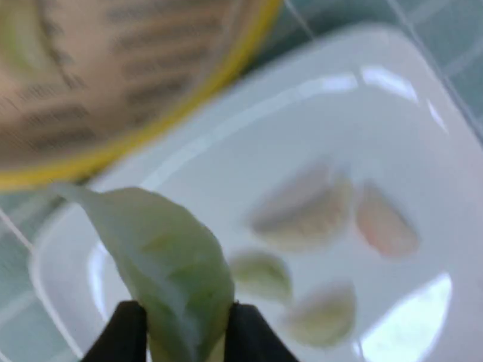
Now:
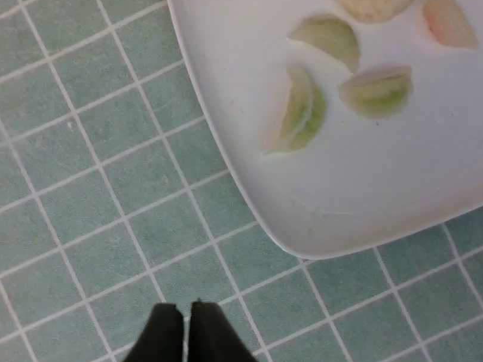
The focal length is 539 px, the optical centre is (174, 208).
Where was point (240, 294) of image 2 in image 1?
out of view
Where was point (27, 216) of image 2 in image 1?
out of view
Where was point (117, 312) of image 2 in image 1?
out of view
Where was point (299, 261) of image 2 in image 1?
out of view
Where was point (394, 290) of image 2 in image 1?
out of view
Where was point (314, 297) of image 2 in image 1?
out of view
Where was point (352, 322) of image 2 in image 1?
out of view
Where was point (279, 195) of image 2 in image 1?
out of view
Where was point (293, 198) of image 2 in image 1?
out of view
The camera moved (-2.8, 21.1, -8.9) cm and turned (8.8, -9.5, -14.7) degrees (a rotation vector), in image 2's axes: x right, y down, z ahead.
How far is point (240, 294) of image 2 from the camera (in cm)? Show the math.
In image 1: out of view, so can't triangulate
Depth ≈ 36.1 cm
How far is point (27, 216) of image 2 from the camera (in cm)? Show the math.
In image 1: out of view, so can't triangulate
Depth ≈ 36.1 cm
